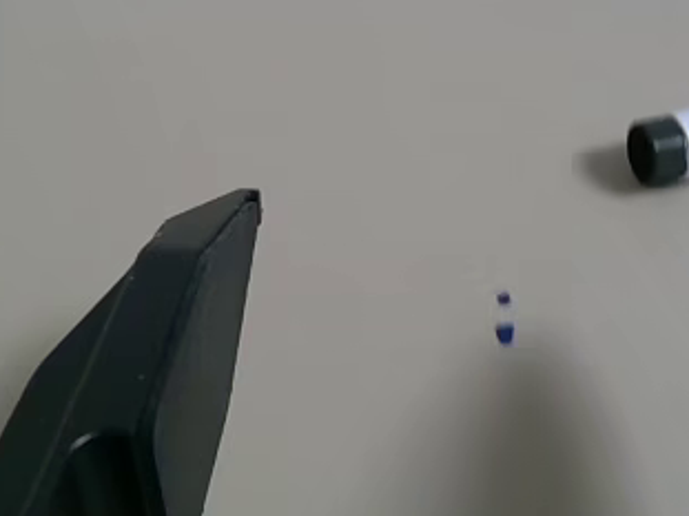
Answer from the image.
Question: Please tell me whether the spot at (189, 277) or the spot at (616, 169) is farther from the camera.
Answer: The spot at (616, 169), I'd say.

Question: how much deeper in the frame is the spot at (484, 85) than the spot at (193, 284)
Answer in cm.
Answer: by 11.9 centimetres

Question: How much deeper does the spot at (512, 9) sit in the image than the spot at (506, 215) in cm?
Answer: 3.9 centimetres farther.

